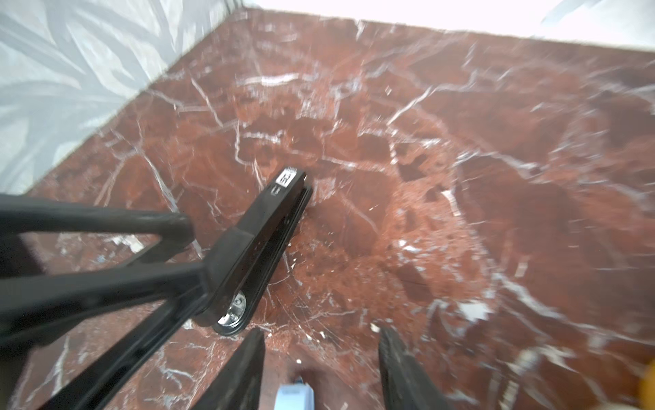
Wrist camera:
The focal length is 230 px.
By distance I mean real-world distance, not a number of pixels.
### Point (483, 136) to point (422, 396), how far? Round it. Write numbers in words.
twenty-seven centimetres

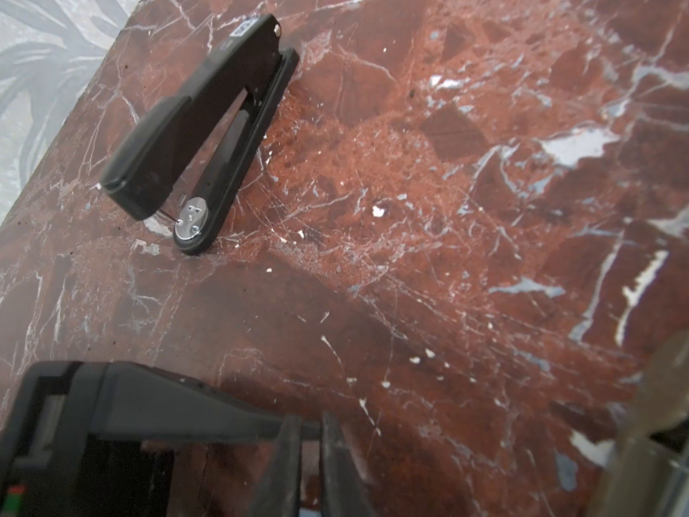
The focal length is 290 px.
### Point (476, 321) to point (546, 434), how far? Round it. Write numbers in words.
four centimetres

